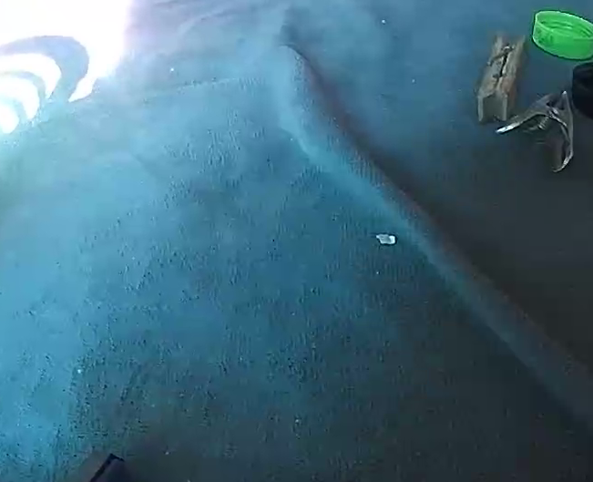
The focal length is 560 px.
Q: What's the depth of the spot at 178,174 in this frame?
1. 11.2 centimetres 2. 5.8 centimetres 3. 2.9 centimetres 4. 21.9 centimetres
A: 4.
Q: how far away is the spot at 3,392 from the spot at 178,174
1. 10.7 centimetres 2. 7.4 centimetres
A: 1.
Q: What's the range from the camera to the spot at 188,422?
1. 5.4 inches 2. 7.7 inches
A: 1.
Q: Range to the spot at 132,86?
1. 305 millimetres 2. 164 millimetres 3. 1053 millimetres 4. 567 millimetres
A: 1.
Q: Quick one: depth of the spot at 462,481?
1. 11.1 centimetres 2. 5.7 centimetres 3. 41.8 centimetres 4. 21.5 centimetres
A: 1.
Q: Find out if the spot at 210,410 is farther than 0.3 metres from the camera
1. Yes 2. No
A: 2.
